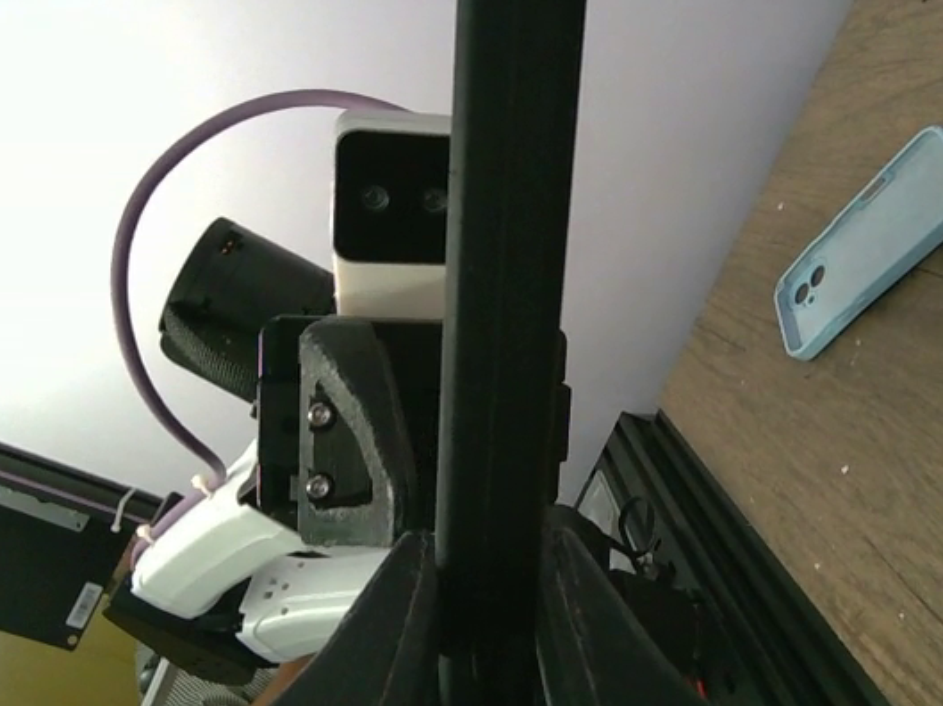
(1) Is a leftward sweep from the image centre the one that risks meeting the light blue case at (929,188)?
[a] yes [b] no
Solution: b
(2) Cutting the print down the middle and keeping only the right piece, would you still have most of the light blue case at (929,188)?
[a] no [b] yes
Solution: b
